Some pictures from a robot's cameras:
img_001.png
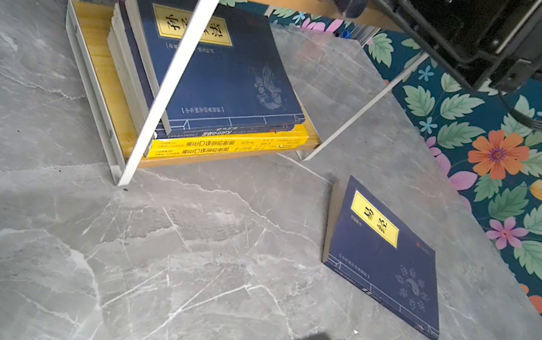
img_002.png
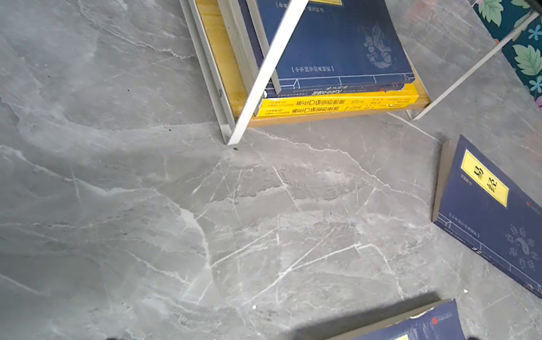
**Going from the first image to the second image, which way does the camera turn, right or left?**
Left

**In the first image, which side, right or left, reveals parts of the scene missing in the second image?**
Right

